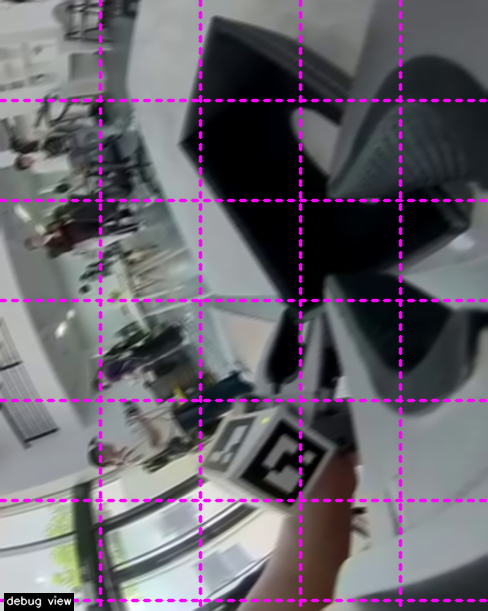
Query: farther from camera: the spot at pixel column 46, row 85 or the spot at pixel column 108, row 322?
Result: The spot at pixel column 108, row 322 lies farther out.
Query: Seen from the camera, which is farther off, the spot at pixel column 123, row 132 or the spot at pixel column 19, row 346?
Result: The spot at pixel column 19, row 346 is deeper.
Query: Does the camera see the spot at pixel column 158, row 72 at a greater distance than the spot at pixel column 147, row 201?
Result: No
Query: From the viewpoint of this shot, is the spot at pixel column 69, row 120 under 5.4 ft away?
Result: No
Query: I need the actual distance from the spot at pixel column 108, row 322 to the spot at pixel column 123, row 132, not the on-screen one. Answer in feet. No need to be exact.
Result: Somewhere around 15 ft.
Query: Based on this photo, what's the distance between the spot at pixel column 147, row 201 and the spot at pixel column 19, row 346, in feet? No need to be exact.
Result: I get 12 ft.
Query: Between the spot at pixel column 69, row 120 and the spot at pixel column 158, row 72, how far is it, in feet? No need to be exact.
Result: roughly 15 ft
